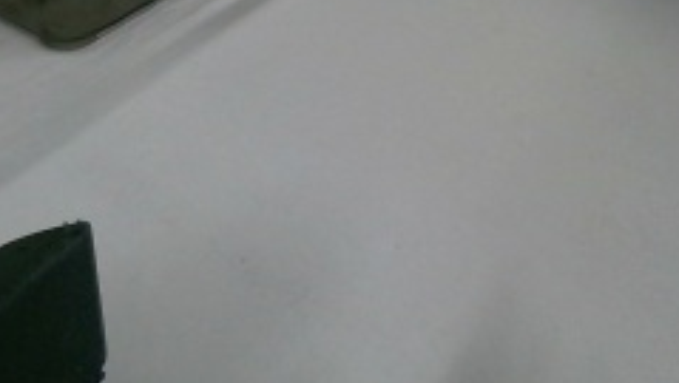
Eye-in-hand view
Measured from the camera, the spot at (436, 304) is 16.1 cm away.
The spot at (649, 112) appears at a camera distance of 23.4 cm.
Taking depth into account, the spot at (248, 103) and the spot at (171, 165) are 3.7 cm apart.
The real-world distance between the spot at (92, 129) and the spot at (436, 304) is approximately 11.4 cm.
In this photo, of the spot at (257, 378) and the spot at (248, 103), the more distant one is the spot at (248, 103).
